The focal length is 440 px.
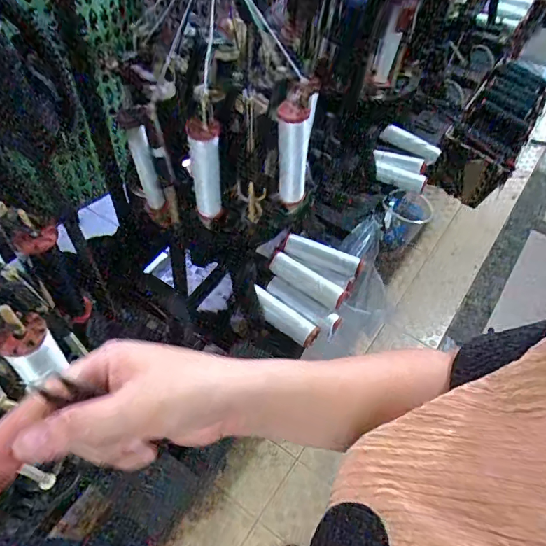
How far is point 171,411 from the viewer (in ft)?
0.811

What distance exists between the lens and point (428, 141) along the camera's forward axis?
3.327 feet

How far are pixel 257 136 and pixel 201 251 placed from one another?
20.9 centimetres

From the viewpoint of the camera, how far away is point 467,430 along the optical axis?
0.243 metres

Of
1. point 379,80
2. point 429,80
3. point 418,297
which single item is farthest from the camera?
point 418,297

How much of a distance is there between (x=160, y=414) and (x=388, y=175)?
830mm

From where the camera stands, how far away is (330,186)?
0.856m

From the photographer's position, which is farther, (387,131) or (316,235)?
(387,131)

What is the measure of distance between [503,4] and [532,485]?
4.252 ft

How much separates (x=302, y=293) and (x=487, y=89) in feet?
2.474

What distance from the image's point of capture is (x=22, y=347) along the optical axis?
13.97 inches

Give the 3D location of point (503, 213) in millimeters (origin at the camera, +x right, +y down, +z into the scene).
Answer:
(867, -222, 1651)

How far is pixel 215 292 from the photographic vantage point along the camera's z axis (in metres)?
0.749

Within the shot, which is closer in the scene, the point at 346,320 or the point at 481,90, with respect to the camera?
the point at 346,320

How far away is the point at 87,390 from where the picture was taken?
0.803 ft

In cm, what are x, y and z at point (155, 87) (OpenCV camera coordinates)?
(-14.7, -23.2, 55.0)

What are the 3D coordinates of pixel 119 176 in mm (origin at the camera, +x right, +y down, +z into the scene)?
(-212, -133, 605)

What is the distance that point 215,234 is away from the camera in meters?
0.672

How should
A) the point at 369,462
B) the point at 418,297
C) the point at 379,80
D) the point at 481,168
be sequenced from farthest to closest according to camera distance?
the point at 418,297, the point at 481,168, the point at 379,80, the point at 369,462

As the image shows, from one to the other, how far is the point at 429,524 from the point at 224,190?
522 mm

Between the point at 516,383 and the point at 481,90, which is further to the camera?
the point at 481,90

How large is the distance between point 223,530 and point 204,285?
2.673 feet

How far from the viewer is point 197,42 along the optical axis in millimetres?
600
